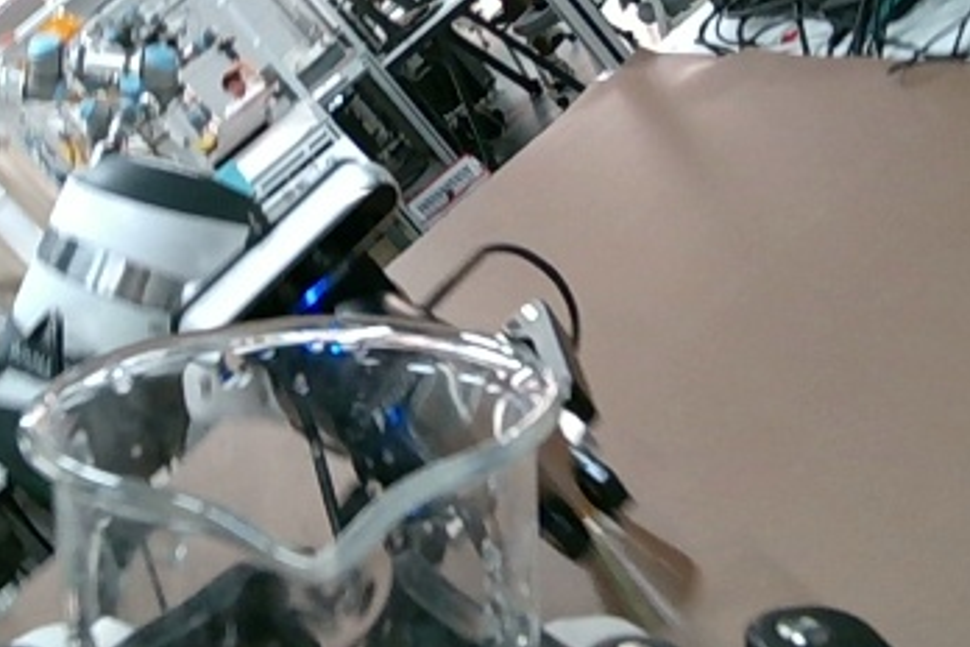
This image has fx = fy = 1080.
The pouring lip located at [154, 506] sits 4 inches from the camera.
